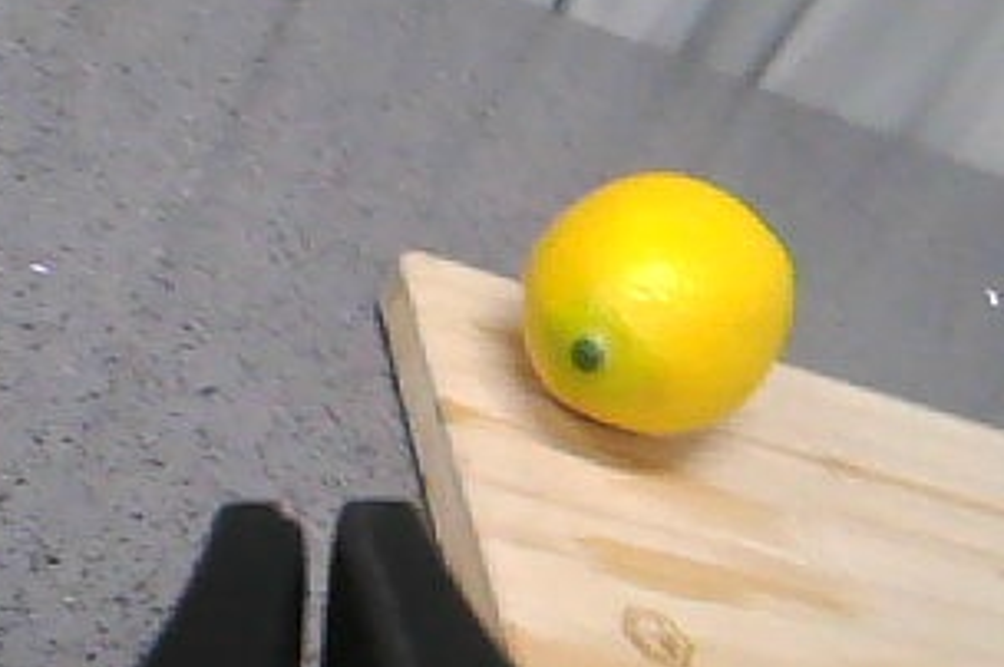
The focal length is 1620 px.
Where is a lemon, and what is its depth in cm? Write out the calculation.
Location: (662, 288)
Edges: (536, 243), (775, 362)
Apparent size = √((775 − 536)² + (362 − 243)²) = 267 px
Real size ≈ 6.7 cm
Depth = focal length × real size ÷ apparent size = 1620 × 6.7 ÷ 267 = 40.7 cm
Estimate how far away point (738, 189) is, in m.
0.677
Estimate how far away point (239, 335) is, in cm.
42.3
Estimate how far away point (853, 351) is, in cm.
58.7
